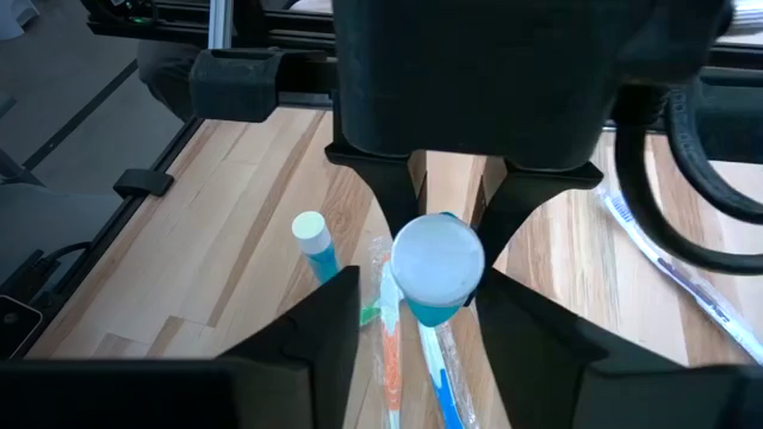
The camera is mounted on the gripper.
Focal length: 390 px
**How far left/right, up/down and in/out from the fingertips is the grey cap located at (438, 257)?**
0.1 inches right, 0.5 inches up, 0.4 inches back

